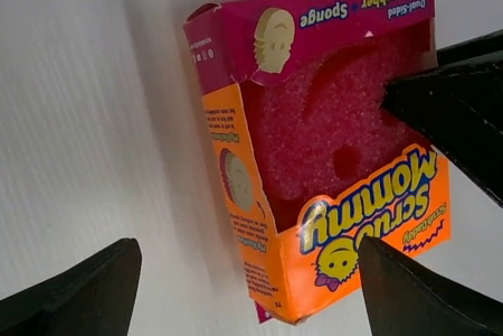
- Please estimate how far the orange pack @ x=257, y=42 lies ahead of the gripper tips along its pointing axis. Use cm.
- 6.2 cm
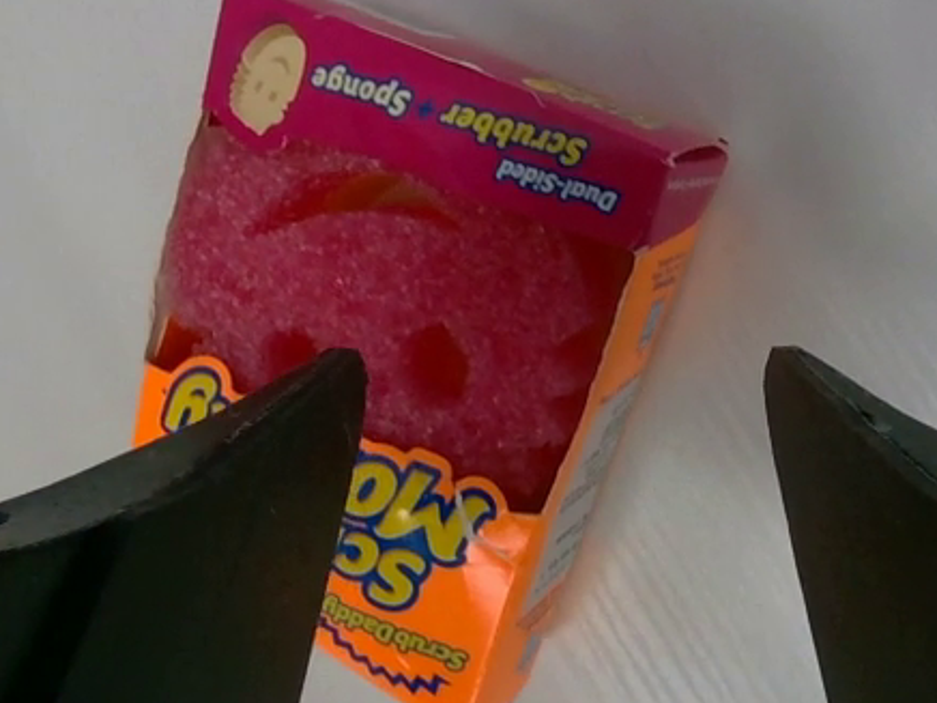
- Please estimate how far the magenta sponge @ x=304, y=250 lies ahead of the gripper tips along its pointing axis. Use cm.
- 3.0 cm
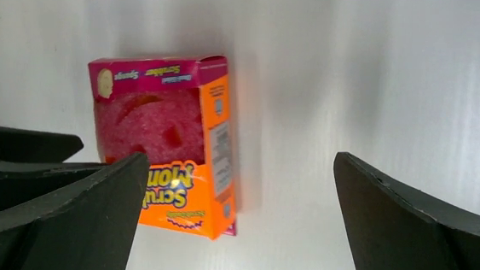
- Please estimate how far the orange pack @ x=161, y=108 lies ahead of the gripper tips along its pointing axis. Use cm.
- 7.5 cm
